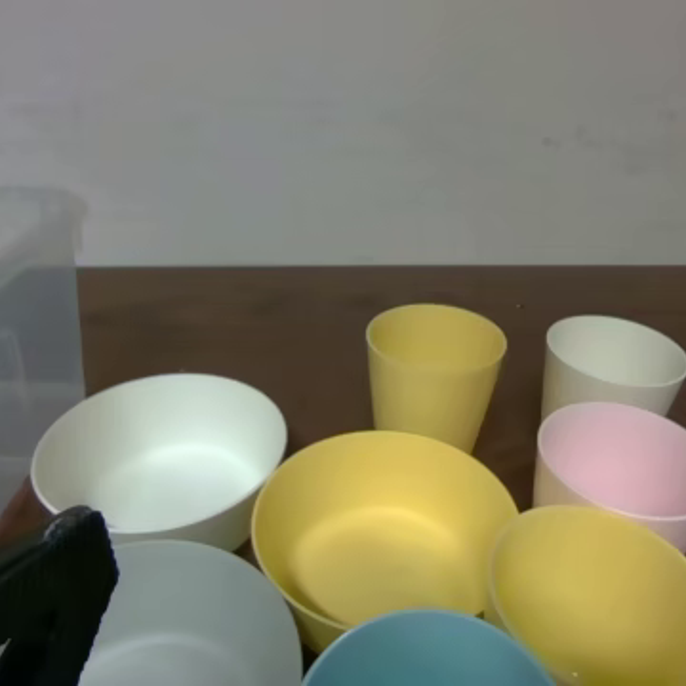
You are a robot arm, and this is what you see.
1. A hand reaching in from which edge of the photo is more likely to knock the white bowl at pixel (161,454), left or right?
Left.
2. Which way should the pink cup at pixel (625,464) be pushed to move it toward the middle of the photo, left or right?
Left.
